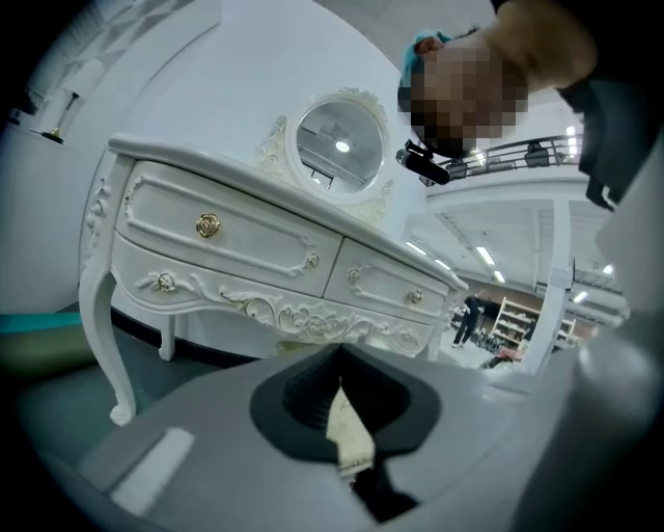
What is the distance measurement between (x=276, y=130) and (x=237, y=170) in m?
0.544

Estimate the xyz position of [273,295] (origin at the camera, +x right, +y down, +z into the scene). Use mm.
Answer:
(-100, 46, 242)

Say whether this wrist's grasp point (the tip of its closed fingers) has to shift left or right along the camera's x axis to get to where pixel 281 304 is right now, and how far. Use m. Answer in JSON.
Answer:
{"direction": "left", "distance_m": 0.097}

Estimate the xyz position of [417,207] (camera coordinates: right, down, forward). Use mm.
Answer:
(1740, -1271, 2977)

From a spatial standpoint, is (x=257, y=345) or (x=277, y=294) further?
(x=257, y=345)

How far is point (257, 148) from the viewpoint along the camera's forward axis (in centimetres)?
48.1

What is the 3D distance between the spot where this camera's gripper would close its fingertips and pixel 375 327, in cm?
24.4

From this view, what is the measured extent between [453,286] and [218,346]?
96.8 cm

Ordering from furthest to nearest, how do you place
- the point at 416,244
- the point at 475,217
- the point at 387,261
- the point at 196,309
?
the point at 416,244 → the point at 475,217 → the point at 387,261 → the point at 196,309

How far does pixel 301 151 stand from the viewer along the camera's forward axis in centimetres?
58.2

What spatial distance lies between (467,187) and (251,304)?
127.47 inches

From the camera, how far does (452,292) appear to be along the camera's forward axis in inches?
17.10

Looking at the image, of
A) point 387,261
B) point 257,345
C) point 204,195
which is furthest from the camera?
point 257,345

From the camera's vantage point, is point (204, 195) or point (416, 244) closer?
point (204, 195)

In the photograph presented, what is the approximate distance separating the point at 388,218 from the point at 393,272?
521mm

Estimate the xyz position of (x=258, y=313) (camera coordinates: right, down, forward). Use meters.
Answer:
(-0.123, 0.074, 0.233)

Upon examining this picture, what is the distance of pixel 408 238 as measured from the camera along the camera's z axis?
15.497 ft

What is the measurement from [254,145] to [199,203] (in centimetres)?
51.1

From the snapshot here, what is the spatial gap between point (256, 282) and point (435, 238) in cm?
515.0

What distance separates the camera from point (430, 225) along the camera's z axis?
360.5 centimetres

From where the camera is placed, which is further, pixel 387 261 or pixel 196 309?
pixel 387 261

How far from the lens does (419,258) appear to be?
1.034ft

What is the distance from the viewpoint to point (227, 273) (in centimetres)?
20.6

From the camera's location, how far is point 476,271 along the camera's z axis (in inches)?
197.06

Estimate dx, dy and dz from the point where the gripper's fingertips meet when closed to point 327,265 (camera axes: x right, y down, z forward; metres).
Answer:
(-0.022, -0.057, 0.163)

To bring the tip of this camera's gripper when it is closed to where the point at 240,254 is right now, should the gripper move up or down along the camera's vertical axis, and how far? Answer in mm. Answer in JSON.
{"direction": "up", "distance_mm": 73}

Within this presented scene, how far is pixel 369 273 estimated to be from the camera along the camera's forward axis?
0.306m
